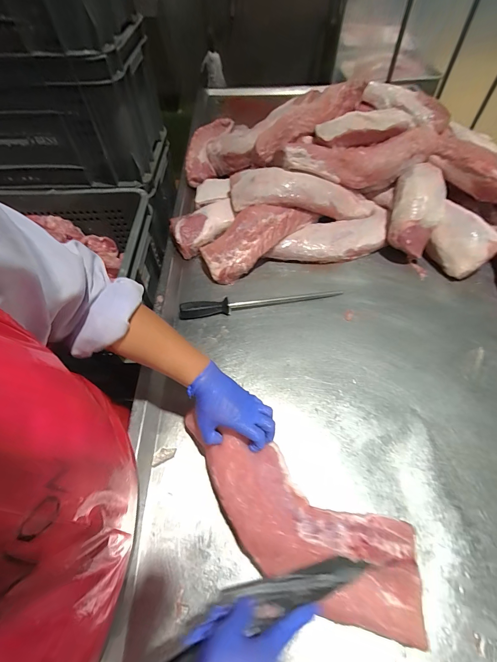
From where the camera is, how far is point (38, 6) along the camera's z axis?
1.586ft

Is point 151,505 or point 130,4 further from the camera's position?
point 130,4

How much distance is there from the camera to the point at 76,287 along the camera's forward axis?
363 millimetres

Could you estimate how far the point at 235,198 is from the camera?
843 millimetres

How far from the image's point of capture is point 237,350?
0.675 metres

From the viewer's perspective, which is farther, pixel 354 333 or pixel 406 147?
pixel 406 147

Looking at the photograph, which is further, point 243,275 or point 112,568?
point 243,275

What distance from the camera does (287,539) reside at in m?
0.416

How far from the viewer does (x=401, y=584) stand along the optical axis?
40.2cm

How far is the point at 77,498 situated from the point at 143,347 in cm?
22.3

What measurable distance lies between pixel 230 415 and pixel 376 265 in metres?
0.630

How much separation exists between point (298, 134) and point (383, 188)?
0.293m

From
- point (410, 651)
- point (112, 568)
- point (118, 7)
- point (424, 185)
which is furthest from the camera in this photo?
point (424, 185)

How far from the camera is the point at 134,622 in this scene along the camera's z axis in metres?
0.414

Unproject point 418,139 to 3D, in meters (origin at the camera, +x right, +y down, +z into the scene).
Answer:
(0.462, -0.522, 0.813)

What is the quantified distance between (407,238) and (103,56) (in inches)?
30.24

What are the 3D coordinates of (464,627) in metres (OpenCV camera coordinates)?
(0.300, 0.412, 0.415)

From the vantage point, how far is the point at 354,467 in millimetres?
538

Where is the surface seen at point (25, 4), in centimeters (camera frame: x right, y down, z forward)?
(-36.1, -53.0, 48.4)

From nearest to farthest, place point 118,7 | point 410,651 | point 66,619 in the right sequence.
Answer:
point 66,619, point 410,651, point 118,7

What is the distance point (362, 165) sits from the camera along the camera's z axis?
84.1 cm

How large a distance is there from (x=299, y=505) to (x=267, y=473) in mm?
63

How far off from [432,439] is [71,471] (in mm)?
594
